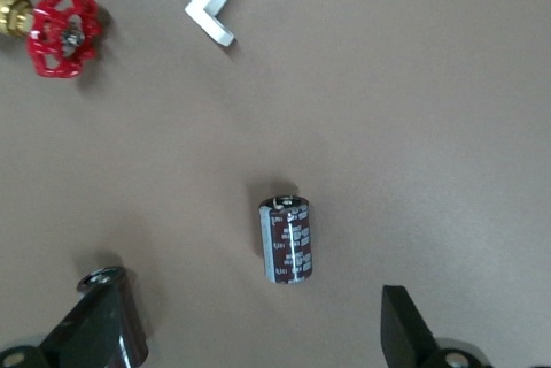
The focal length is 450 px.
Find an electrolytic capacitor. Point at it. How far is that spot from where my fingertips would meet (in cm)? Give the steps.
Where the fingertips would meet: at (250, 309), depth ≈ 16.4 cm
Electrolytic capacitor: at (282, 215), depth ≈ 25.7 cm
Forward = object depth - fingertip depth = 25.7 - 16.4 = 9.3 cm
Right of the fingertips ≈ 1.3 cm
Down from the fingertips ≈ -1.9 cm
Straight-line distance = √(forward² + right² + down²) = √(9.3² + 1.3² + (-1.9)²) = 9.6 cm
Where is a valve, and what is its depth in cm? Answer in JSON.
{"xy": [61, 27], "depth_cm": 22.7}
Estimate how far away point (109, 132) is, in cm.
27.8
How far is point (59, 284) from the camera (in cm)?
29.6
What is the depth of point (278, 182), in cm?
28.3
